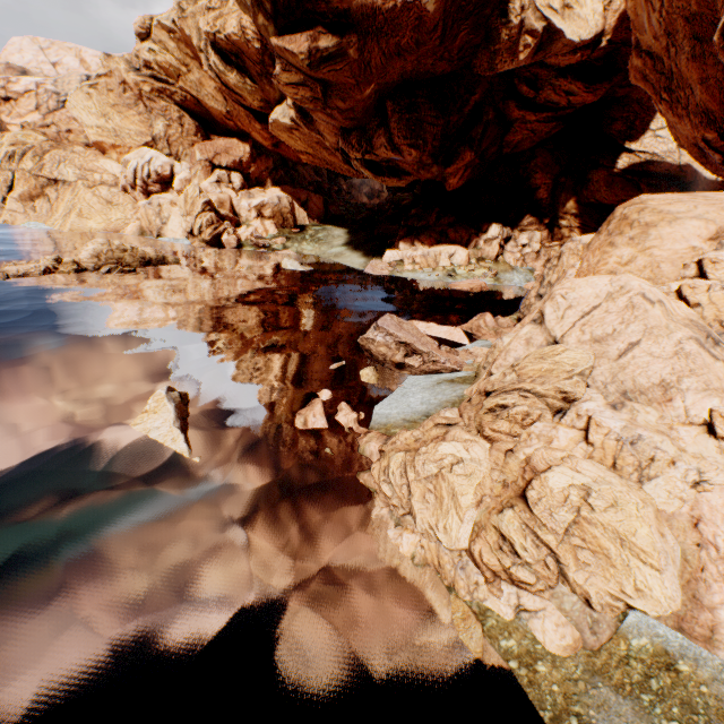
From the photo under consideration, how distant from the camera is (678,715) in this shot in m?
5.49

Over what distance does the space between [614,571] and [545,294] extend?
52.6 ft

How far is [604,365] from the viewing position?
848cm

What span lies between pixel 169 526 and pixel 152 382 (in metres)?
7.96

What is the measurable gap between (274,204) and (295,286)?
109 feet

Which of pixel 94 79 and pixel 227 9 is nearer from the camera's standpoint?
pixel 227 9

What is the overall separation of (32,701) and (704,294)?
639 inches

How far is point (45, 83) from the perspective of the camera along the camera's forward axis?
75.0 m

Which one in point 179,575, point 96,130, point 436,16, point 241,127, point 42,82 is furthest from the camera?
point 42,82

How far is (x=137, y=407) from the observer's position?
12797 millimetres

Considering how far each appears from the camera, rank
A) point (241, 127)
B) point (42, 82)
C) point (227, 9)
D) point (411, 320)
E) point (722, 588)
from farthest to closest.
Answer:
point (42, 82) → point (241, 127) → point (227, 9) → point (411, 320) → point (722, 588)

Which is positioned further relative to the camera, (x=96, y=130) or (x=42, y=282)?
(x=96, y=130)

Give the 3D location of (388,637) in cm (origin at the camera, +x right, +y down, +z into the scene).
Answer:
(48, 501, 659)

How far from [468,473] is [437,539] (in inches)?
60.2

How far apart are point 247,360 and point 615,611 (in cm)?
1556

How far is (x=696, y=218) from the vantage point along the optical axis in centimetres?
1088

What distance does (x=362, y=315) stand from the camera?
26328 millimetres

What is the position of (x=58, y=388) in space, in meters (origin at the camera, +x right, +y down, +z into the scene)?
(-11.47, 1.00, 13.66)

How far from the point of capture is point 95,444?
10820 mm

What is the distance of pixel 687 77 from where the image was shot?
25.4m

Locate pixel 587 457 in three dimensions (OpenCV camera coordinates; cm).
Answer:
(477, 202, 765)

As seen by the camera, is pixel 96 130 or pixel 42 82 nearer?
pixel 96 130

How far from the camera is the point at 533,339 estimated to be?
997 cm
